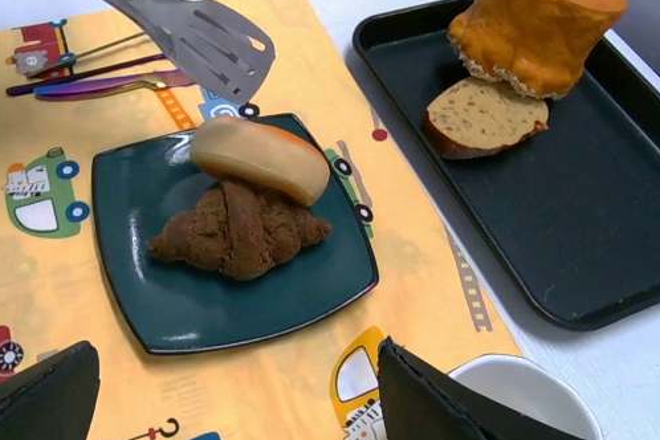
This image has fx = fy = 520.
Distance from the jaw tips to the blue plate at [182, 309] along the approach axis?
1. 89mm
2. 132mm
2

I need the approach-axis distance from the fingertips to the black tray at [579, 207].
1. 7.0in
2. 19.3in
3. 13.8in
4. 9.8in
4

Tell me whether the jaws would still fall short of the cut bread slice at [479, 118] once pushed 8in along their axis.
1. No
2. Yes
2

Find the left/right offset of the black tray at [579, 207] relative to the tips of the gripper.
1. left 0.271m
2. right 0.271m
2

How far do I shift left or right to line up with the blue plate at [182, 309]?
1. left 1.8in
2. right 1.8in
1

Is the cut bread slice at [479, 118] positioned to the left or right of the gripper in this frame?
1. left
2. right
2

